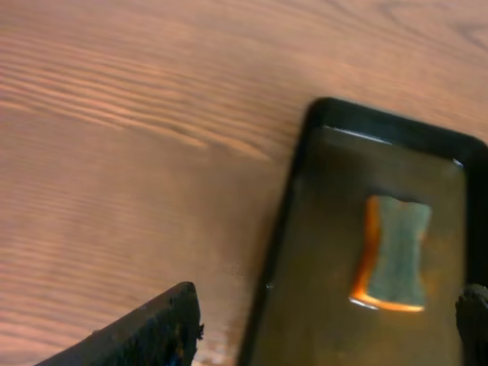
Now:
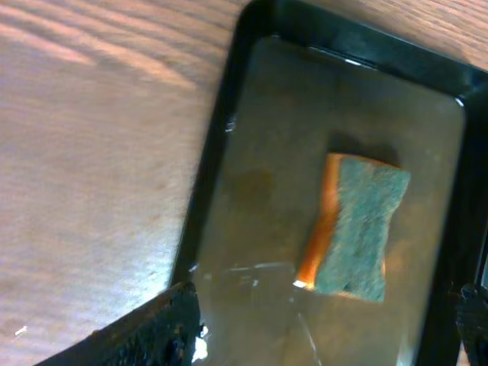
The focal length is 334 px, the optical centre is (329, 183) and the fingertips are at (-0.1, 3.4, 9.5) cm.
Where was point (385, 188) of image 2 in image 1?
[412, 216]
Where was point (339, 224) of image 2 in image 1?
[380, 244]
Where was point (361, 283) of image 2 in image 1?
[403, 291]
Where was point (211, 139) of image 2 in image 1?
[285, 192]
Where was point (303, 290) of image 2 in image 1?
[356, 306]
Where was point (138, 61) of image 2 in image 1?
[236, 144]
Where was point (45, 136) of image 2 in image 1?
[172, 193]
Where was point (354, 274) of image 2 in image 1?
[397, 283]
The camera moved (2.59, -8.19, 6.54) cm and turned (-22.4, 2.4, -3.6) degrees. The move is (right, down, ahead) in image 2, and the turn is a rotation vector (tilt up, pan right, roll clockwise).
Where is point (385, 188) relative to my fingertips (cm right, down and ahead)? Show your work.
In image 1: (412, 216)
Lens distortion: small
With the camera's turn undone = (412, 216) rotated by (22.4, -2.4, 3.6) degrees = (402, 88)
Parallax in y = 88 - 188 = -100 px
Pixels from centre = 88 - 183 = -95 px
Depth = (focal length × move down - pixels from centre × move ahead) / parallax = (334 × (-8.19) - (-95) × 6.54) / (-100) = (-2735.46 - (-621.3)) / (-100) = -2114.16 / (-100) = 21.1 cm
Right of the camera = (x - centre x) × depth / focal length = (385 - 329) × 21.1 / 334 = 3.5 cm
Down from the camera = (y - centre y) × depth / focal length = (188 - 183) × 21.1 / 334 = 0.3 cm
Offset = (right, down, depth) - fingertips = (3.5, 0.3, 21.1) - (-0.1, 3.4, 9.5) = (3.6, -3.1, 11.6) cm
Between the fingers? no
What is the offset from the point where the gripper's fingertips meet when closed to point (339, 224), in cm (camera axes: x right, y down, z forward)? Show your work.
In image 1: (380, 244)
Lens distortion: small
With the camera's turn undone = (380, 244) rotated by (22.4, -2.4, 3.6) degrees = (366, 114)
Parallax in y = 114 - 224 = -110 px
Pixels from centre = 114 - 183 = -69 px
Depth = (focal length × move down - pixels from centre × move ahead) / parallax = (334 × (-8.19) - (-69) × 6.54) / (-110) = (-2735.46 - (-451.26)) / (-110) = -2284.2 / (-110) = 20.8 cm
Right of the camera = (x - centre x) × depth / focal length = (339 - 329) × 20.8 / 334 = 0.6 cm
Down from the camera = (y - centre y) × depth / focal length = (224 - 183) × 20.8 / 334 = 2.6 cm
Offset = (right, down, depth) - fingertips = (0.6, 2.6, 20.8) - (-0.1, 3.4, 9.5) = (0.7, -0.8, 11.3) cm
Between the fingers? no
